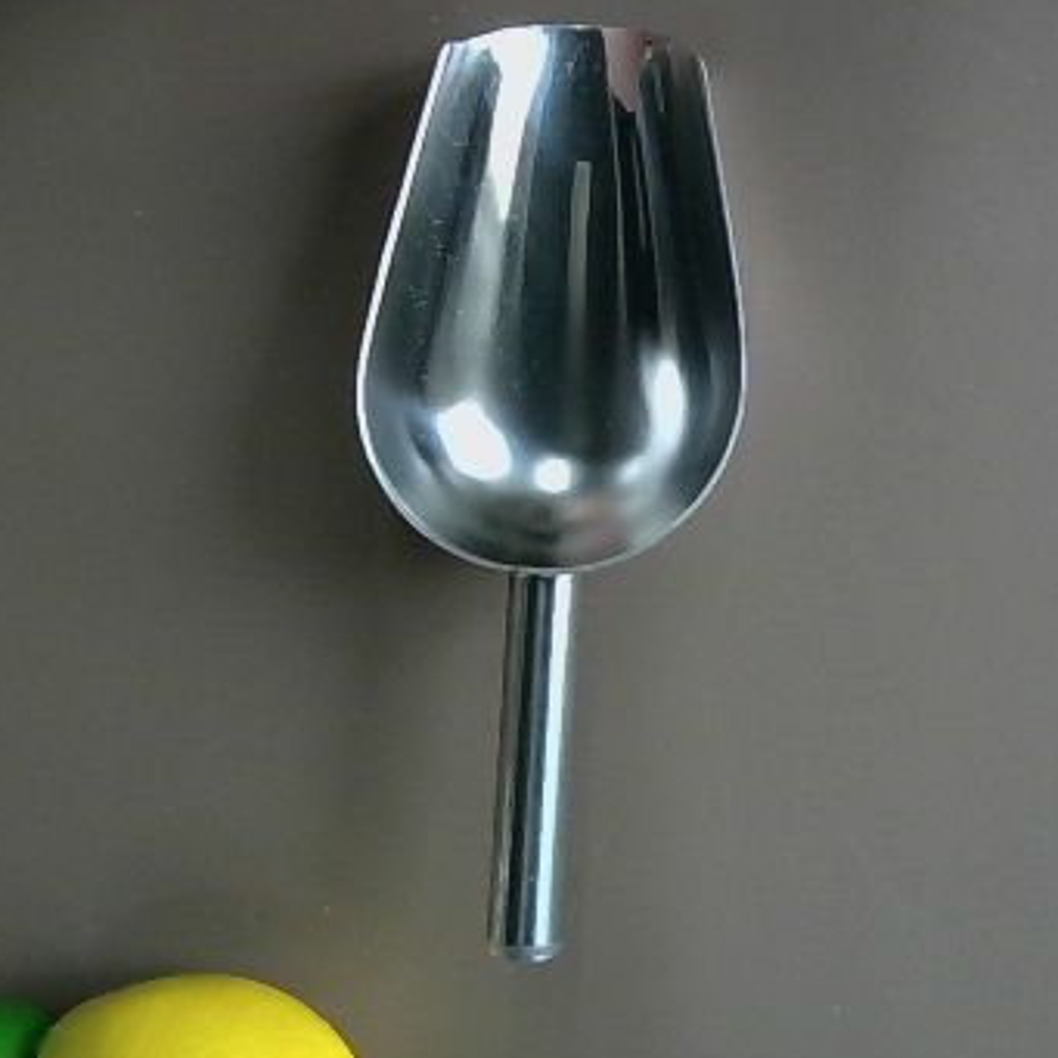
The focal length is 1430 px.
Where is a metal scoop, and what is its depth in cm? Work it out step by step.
Pixel: (550, 386)
Endpoints: (364, 445), (681, 519)
Apparent size = √((681 - 364)² + (519 - 445)²) = 326 px
True size ≈ 8.1 cm
Distance = focal length × true size / apparent size = 1430 × 8.1 / 326 = 35.5 cm
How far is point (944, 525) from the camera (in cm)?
39.4
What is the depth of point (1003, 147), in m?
0.387
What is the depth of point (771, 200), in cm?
39.1
